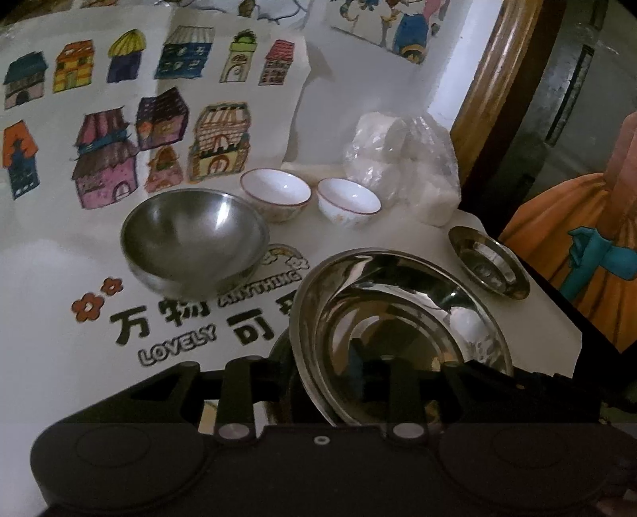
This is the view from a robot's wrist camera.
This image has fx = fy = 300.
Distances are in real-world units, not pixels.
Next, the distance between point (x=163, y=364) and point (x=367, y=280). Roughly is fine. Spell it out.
One hundred sixty-two millimetres.
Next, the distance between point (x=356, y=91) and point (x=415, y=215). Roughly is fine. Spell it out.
Two hundred eighteen millimetres.
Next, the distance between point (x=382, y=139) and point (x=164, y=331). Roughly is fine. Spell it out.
Three hundred forty-six millimetres.
